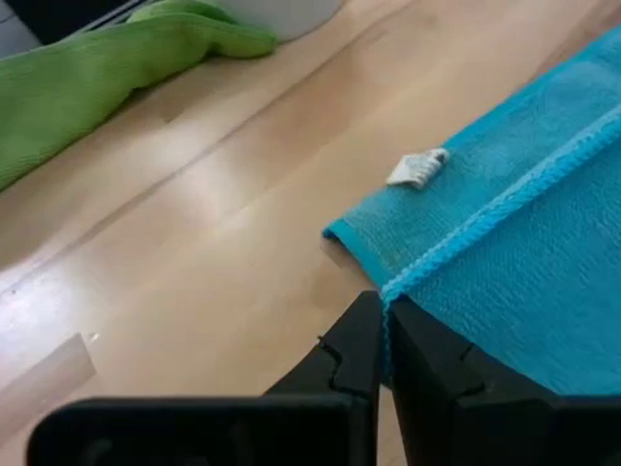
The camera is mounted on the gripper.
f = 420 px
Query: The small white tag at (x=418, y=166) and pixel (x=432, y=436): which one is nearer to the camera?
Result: Pixel (x=432, y=436)
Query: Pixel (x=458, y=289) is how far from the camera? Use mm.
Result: About 128 millimetres
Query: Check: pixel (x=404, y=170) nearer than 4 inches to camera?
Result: No
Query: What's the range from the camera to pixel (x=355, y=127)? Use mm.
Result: About 203 millimetres
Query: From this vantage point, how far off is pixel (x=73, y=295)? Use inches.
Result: About 7.5 inches
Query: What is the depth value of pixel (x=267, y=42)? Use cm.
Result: About 25.2 centimetres
